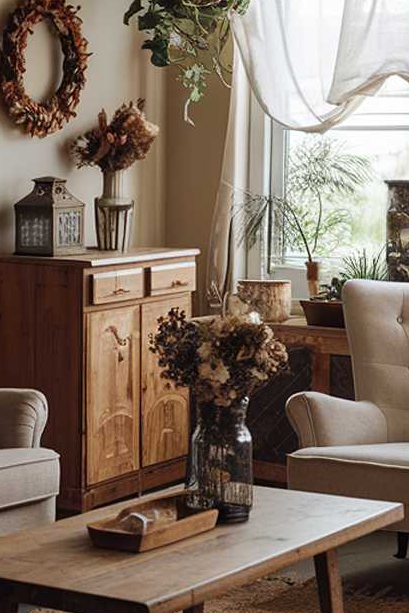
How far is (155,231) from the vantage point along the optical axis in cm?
656

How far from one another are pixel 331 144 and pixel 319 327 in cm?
84

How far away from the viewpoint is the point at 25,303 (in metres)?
5.38

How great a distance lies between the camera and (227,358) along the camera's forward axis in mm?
3654

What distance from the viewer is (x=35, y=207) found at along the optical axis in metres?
5.43

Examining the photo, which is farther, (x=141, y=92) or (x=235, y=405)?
(x=141, y=92)

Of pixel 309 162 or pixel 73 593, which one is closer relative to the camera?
pixel 73 593

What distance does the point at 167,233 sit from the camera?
260 inches

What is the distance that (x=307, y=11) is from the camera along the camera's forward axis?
19.8 ft

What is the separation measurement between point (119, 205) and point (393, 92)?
1184 millimetres

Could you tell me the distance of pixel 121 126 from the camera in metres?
5.83

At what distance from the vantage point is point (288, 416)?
510cm

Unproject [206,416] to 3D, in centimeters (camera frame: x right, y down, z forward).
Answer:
(0, 27, 375)

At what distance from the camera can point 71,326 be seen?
5.28 metres

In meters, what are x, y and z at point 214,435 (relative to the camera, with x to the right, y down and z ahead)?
(0.02, 0.32, 3.73)

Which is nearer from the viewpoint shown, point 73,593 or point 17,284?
point 73,593

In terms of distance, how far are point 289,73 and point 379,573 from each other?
2112 mm

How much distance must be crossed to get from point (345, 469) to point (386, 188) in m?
1.64

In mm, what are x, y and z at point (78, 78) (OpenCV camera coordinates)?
(-489, -886, 5822)

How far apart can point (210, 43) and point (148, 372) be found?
147cm

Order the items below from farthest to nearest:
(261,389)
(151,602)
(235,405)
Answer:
(261,389)
(235,405)
(151,602)

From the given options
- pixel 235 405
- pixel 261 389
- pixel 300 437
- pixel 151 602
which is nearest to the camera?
pixel 151 602

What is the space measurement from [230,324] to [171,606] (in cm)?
86
